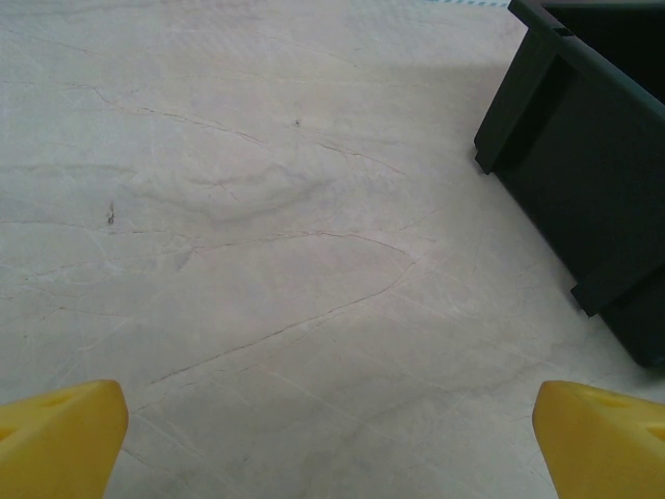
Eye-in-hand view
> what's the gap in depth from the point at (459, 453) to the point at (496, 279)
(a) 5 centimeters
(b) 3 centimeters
a
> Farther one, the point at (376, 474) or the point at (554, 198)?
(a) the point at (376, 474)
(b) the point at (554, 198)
b
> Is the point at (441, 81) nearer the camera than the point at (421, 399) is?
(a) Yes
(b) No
b
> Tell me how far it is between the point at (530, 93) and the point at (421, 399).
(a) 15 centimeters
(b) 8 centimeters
a
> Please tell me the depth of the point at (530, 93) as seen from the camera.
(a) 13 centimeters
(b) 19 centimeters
b
